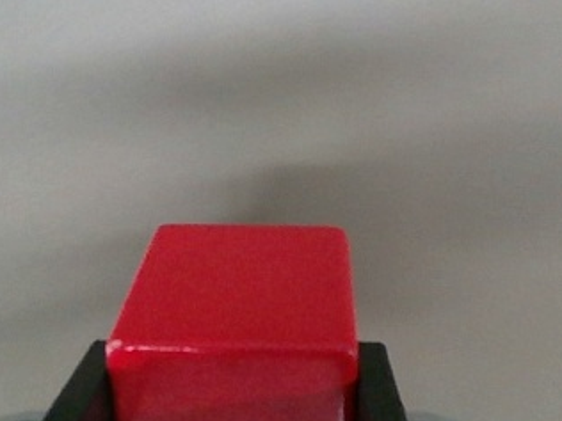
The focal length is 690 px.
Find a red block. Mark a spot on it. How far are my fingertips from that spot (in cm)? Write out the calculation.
Where the fingertips would meet: pixel (236, 378), depth ≈ 16.4 cm
Red block: pixel (235, 368), depth ≈ 13.1 cm
Ahead = object depth - fingertip depth = 13.1 - 16.4 = -3.3 cm
Right of the fingertips ≈ 0.2 cm
Down from the fingertips ≈ -1.5 cm
Total distance = sqrt(ahead^2 + right^2 + down^2) = sqrt((-3.3)^2 + 0.2^2 + (-1.5)^2) = 3.6 cm
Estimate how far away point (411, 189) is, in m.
0.278
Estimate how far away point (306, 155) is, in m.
0.274
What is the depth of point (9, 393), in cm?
29.3
